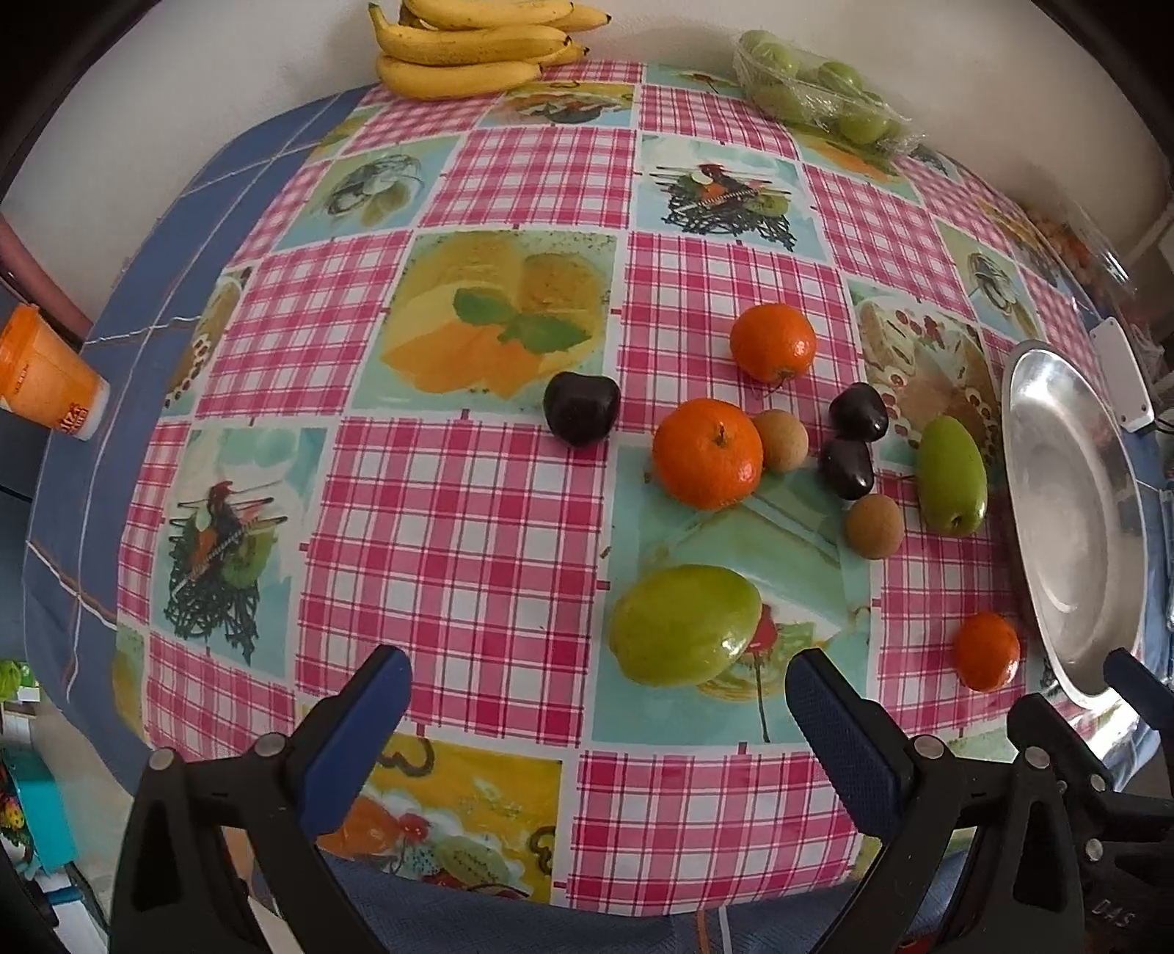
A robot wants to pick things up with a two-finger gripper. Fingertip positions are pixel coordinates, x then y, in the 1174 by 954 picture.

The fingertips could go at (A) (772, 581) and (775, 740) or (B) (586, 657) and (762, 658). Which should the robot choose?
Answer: B

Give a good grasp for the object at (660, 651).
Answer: [[680, 542], [683, 709]]

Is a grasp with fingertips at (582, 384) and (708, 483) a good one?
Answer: No

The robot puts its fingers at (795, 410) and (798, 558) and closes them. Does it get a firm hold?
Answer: No

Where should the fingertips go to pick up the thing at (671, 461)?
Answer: [[634, 419], [769, 512]]

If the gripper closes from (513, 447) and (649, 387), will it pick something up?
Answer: Yes

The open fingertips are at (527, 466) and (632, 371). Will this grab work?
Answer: Yes

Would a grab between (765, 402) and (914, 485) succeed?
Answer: No

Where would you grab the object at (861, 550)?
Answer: [[790, 462], [881, 478]]

